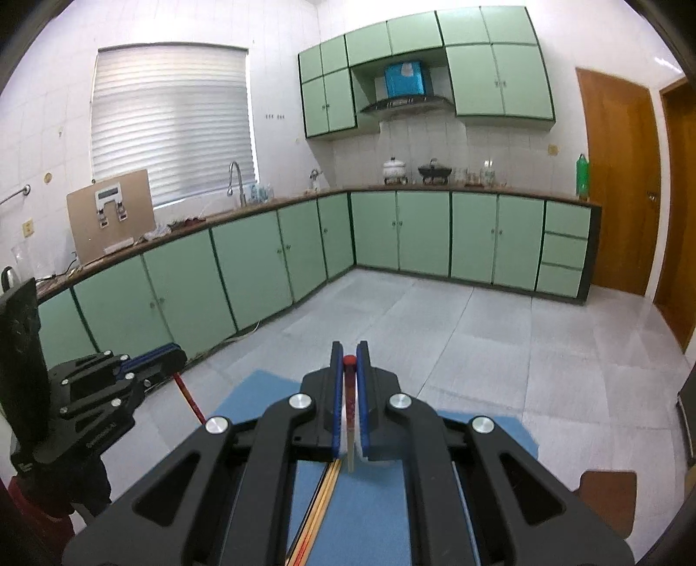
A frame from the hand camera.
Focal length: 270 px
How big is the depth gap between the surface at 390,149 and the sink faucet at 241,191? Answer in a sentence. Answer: Compared with the sink faucet at 241,191, the surface at 390,149 is farther from the lens by 0.58 m.
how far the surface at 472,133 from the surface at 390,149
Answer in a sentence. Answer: distance from the surface at 472,133 to the surface at 390,149 is roughly 0.85 m
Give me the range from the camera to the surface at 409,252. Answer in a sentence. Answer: The surface at 409,252 lies at roughly 2.21 m from the camera.
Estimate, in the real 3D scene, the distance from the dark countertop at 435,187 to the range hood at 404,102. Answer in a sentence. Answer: From the dark countertop at 435,187 to the range hood at 404,102 it is 0.77 m.
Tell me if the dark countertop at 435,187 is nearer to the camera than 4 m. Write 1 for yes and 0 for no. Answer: 1
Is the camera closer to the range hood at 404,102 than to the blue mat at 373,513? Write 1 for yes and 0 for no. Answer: 0
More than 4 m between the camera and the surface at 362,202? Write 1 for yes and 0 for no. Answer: 0
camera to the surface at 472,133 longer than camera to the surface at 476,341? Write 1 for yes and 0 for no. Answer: 1
